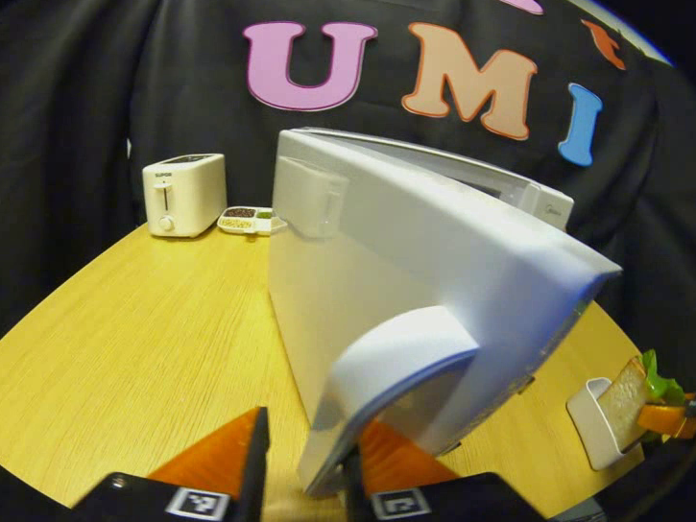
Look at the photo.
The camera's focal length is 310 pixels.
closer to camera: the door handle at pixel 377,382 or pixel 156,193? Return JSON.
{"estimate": "door handle at pixel 377,382"}
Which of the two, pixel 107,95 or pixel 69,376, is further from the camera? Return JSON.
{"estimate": "pixel 107,95"}
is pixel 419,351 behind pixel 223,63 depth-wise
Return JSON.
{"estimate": false}
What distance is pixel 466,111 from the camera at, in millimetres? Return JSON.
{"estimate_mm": 619}
